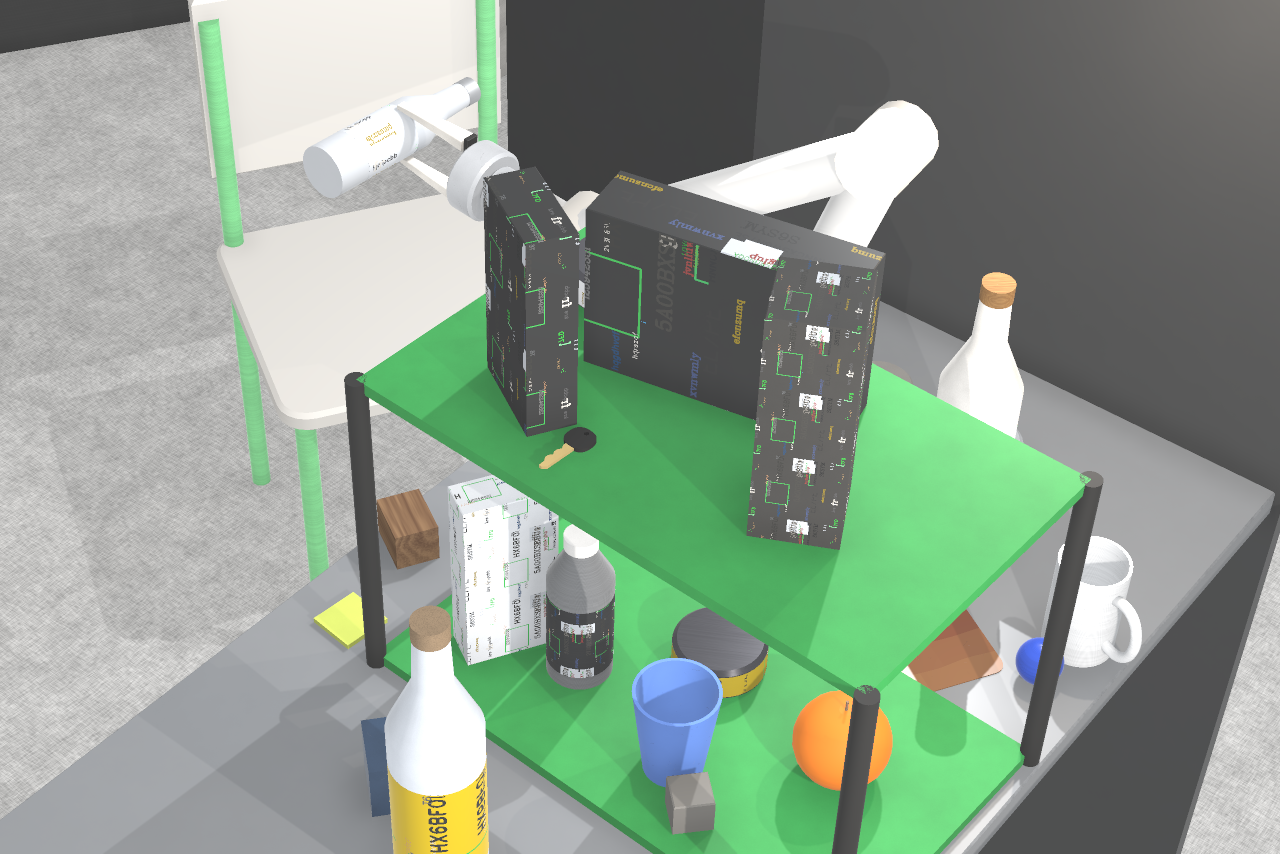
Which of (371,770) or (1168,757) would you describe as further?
(1168,757)

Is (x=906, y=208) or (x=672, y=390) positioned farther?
(x=906, y=208)

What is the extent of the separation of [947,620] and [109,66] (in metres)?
3.113

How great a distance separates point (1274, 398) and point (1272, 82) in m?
0.330

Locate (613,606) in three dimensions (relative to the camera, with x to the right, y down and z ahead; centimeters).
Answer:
(-2.3, 15.4, 188.6)

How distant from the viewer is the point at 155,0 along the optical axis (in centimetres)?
436.3

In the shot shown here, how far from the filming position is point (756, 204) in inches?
83.98

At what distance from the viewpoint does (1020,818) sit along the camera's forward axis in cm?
267.2

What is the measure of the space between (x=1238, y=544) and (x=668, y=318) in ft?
2.401

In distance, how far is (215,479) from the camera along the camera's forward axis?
3417 millimetres

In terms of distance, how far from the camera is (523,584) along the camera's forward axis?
1.902 meters

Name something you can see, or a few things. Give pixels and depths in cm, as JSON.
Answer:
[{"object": "key", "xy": [571, 444], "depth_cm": 168.4}, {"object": "box", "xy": [498, 567], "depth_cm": 187.6}]

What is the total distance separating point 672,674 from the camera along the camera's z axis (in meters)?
1.837

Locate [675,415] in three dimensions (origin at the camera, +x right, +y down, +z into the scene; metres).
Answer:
(0.028, -0.009, 1.719)

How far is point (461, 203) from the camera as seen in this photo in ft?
7.667

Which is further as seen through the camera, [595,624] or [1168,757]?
[1168,757]

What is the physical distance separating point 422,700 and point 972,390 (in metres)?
0.608

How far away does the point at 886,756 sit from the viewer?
1818 mm
